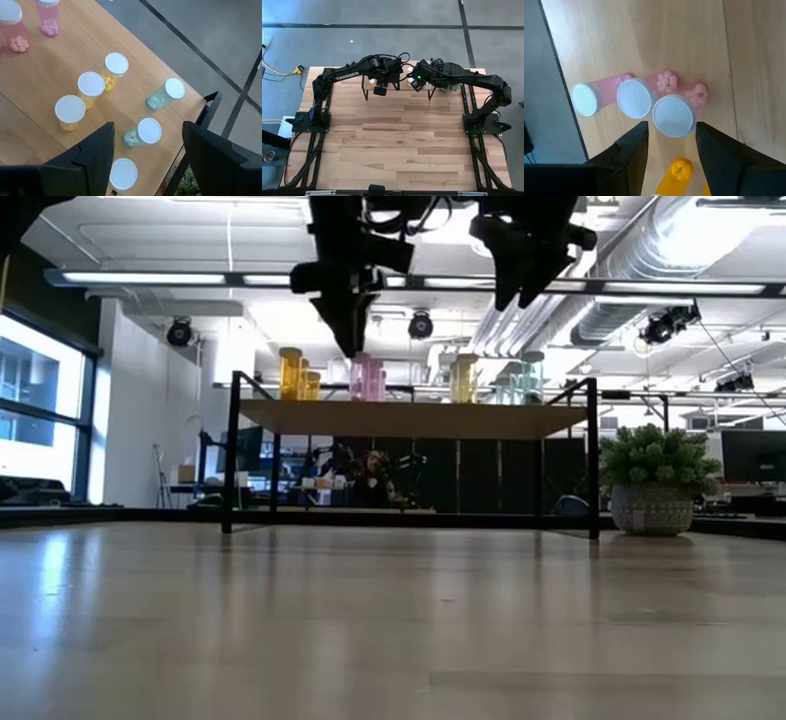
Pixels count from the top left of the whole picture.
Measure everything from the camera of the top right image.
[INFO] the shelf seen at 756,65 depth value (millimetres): 256
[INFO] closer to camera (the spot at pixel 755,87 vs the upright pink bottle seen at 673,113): upright pink bottle seen at 673,113
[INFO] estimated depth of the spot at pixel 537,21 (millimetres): 1634
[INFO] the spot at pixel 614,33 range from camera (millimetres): 178
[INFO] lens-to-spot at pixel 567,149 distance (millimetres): 2021
